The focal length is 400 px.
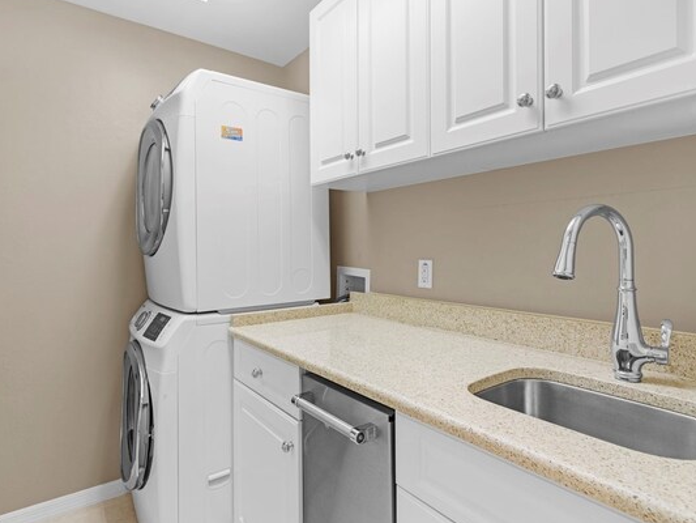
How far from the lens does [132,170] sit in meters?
2.14

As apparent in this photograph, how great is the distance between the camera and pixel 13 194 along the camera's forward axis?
183cm

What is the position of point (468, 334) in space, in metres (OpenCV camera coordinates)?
(0.45, 0.27, 1.55)

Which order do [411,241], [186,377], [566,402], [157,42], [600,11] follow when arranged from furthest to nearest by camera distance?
[157,42], [411,241], [186,377], [566,402], [600,11]

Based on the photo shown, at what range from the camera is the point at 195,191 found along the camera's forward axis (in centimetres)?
161

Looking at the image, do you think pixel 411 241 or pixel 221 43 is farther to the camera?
pixel 221 43

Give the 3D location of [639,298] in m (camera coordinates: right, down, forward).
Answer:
(0.81, 0.10, 1.17)

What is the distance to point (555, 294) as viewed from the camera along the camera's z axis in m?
1.34

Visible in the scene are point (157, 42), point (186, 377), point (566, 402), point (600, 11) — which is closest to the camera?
point (600, 11)

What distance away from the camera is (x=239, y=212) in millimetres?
1738

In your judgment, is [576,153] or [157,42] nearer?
[576,153]

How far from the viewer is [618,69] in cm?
89

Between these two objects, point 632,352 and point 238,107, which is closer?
point 632,352

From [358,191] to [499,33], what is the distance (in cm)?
110

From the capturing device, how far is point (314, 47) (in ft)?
5.81

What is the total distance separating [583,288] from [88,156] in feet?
7.46

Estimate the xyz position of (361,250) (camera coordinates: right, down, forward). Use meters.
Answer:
(0.06, -0.06, 2.12)

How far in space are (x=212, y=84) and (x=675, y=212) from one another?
1.63 m

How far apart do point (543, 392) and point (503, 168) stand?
77cm

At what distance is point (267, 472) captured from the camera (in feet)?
4.72

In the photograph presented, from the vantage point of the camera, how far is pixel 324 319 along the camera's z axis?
73.0 inches

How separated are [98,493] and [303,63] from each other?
2659 mm

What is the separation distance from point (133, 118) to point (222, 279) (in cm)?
115
